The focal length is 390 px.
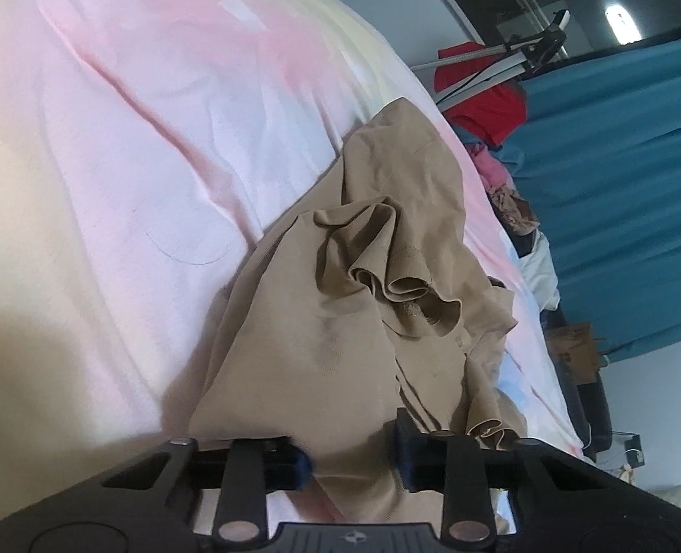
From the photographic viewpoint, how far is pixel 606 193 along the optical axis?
149.2cm

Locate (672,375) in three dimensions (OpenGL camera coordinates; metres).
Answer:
(1.799, -0.476, -1.539)

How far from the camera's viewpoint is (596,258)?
1664mm

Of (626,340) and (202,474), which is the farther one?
(626,340)

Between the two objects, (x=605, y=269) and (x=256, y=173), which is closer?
(x=256, y=173)

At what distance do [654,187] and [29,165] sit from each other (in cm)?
202.7

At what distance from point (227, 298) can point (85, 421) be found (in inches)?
3.36

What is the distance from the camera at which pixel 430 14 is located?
1416 mm

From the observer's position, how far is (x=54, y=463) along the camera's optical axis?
0.299ft

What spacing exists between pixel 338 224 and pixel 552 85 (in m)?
1.594

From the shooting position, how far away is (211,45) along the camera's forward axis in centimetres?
23.7

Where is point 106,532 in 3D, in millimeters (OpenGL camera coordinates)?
(-42, -43, -49)

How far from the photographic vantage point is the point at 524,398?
0.539 m

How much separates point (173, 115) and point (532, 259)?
4.606 ft

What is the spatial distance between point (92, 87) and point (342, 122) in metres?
0.231

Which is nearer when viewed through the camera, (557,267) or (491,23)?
(491,23)

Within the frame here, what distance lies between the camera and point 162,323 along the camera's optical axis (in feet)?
0.477

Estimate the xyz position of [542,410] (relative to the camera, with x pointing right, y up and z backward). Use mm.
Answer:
(358, -230, -612)

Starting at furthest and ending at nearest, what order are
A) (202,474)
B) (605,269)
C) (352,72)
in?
(605,269)
(352,72)
(202,474)

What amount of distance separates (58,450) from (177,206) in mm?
117

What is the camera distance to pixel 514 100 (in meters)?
1.206

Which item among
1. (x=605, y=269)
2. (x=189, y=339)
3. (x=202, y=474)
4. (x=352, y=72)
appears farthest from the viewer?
(x=605, y=269)

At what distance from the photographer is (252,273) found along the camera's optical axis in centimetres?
17.9
